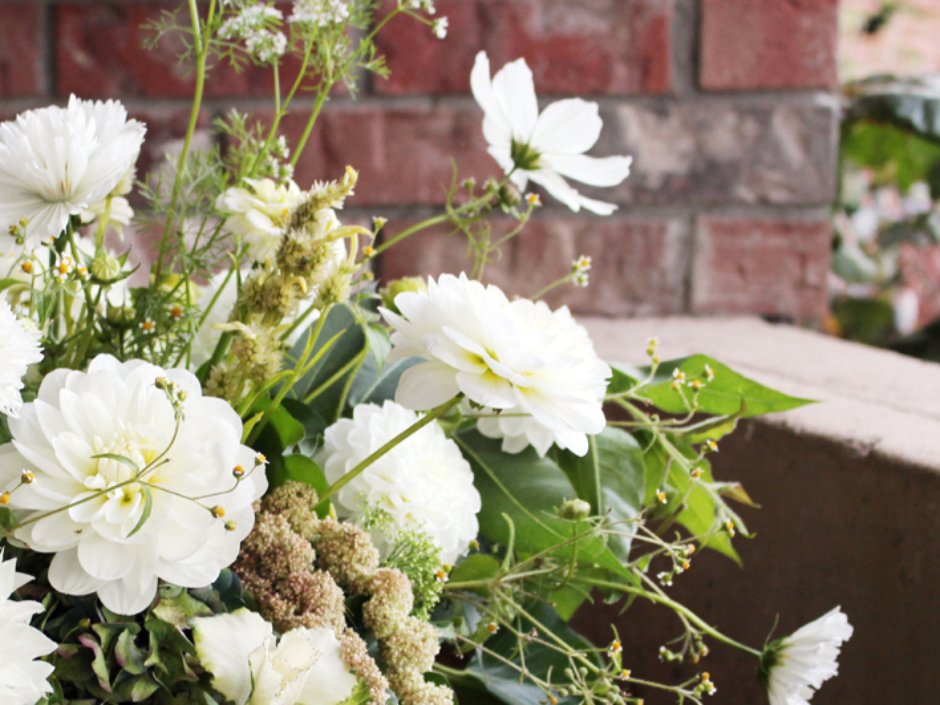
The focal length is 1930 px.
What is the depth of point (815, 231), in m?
1.336
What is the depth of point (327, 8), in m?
0.765
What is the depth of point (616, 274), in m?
1.339
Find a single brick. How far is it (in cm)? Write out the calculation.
Position in the image: (555, 251)
Edges: (385, 251), (684, 268)
Apparent size = √((684 − 385)² + (268 − 251)²) = 299 px
Actual size ≈ 20.7 cm
Depth = focal length × actual size / apparent size = 1930 × 20.7 / 299 = 133.6 cm
